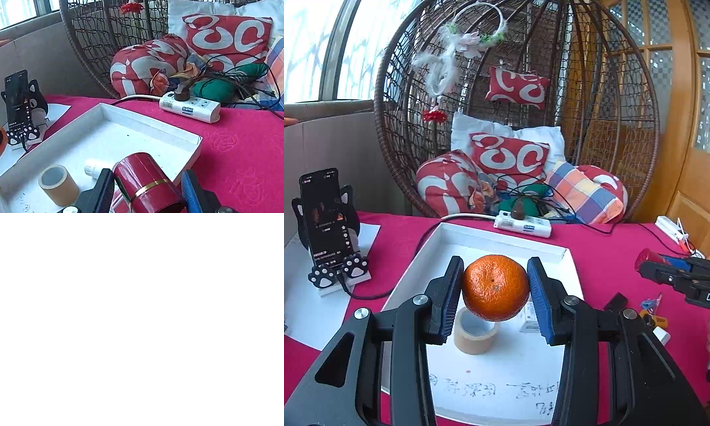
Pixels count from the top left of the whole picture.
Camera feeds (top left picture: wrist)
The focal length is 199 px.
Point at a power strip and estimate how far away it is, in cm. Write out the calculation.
Pixel: (189, 105)
Endpoints: (159, 99), (219, 114)
Size in pixels = √((219 − 159)² + (114 − 99)²) = 62 px
Real size ≈ 13.4 cm
Depth = focal length × real size / size in pixels = 199 × 13.4 / 62 = 43.0 cm
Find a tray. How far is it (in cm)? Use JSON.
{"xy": [194, 152], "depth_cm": 28.6}
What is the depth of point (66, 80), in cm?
74.8
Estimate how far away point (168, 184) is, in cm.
10.5
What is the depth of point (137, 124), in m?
0.40
